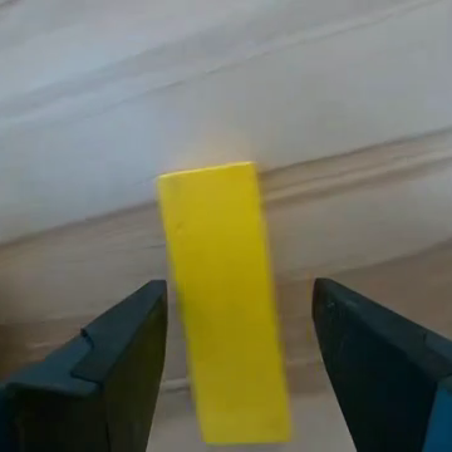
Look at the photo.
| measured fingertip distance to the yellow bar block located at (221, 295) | 1.0 cm |
